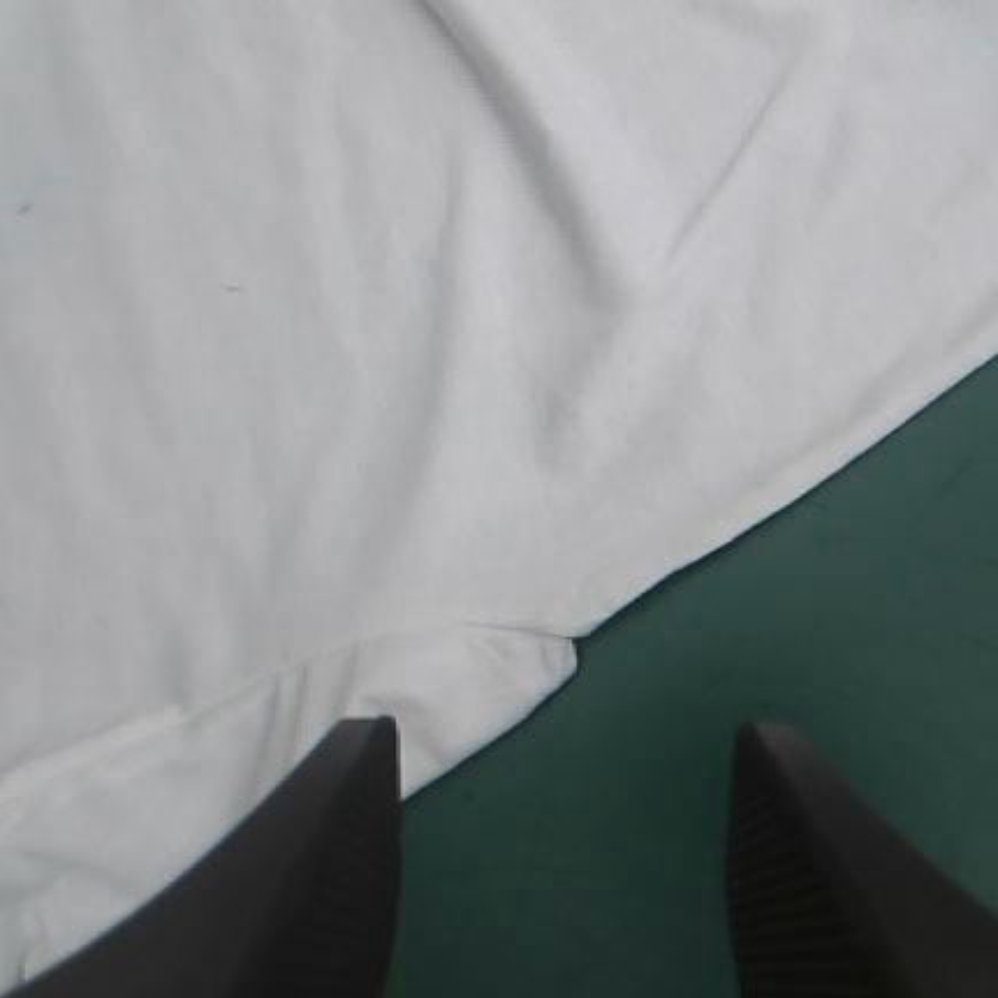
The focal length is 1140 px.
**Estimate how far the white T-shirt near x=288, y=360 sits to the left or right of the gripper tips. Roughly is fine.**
Left by 3 in

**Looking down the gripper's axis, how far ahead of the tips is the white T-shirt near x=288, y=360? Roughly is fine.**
9 in

